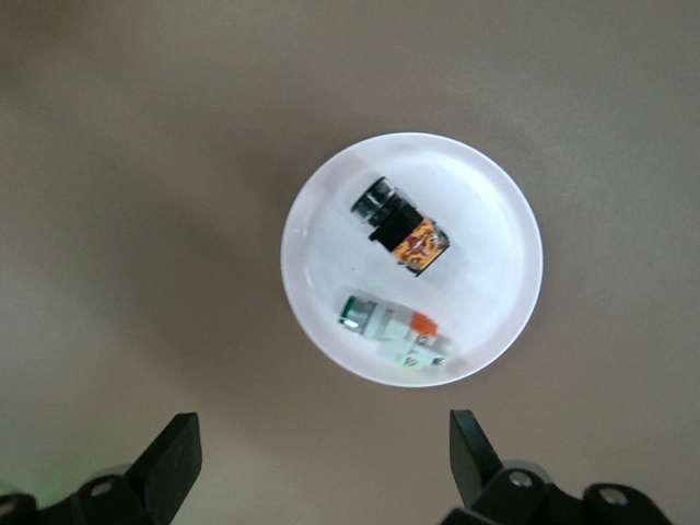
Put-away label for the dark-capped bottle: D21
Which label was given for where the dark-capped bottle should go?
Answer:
D21
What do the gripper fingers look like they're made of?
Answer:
They look like they're made of black plastic or metal.
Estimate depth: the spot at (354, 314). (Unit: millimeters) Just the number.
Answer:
304
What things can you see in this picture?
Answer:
a white plate, two small bottles, black gripper fingers
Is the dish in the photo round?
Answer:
yes, it's round
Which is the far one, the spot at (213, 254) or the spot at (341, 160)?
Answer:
spot at (213, 254)
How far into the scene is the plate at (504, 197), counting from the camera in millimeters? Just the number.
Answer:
287
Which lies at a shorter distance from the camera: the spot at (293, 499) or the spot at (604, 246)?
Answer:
spot at (604, 246)
